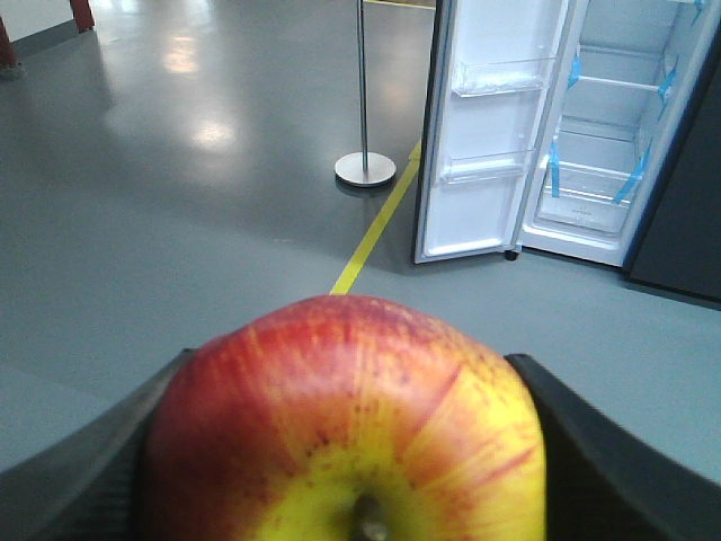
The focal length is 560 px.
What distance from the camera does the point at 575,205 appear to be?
1.926m

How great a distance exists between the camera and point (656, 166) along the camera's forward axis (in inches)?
66.98

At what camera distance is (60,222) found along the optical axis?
2.154m

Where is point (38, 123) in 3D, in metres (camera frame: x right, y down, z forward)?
(-1.607, -0.653, 2.823)

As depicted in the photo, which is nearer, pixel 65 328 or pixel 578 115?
pixel 65 328

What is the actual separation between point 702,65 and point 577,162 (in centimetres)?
59.2

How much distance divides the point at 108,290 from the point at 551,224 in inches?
60.66

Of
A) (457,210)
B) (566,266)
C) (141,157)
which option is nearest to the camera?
(457,210)

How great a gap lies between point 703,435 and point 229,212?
1.727 m

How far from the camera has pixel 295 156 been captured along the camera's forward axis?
260.6 cm

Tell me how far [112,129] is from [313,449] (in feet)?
9.962

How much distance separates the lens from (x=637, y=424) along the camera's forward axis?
1.464m

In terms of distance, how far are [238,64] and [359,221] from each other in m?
1.890

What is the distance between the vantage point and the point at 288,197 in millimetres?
2316

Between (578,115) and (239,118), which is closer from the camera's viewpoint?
(578,115)

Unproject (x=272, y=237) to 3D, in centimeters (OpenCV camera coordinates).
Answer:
(-32.6, -5.9, 209.6)

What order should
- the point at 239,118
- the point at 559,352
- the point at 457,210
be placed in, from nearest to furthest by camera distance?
1. the point at 559,352
2. the point at 457,210
3. the point at 239,118

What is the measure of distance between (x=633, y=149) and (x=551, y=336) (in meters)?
0.800

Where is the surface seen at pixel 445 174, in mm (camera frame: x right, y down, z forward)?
(260, -236, 1658)

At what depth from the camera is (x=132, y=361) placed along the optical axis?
161.1 centimetres

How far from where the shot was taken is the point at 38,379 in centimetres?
155.7

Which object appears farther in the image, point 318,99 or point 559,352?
point 318,99

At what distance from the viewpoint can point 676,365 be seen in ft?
5.333
